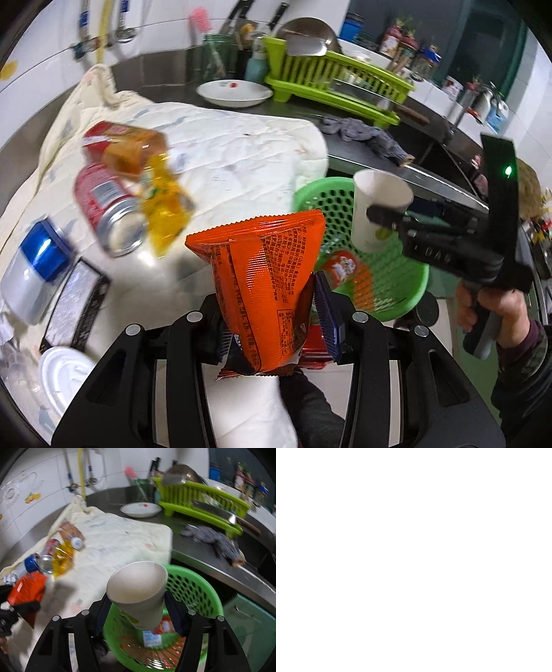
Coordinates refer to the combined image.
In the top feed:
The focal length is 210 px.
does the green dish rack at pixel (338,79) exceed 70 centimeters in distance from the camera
No.

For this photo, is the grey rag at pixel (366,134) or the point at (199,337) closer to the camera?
The point at (199,337).

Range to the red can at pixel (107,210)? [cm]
13.6 centimeters.

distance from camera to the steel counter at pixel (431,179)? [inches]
17.4 inches.

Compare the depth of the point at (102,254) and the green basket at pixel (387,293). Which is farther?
The green basket at pixel (387,293).

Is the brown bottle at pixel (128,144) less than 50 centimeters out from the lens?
Yes.

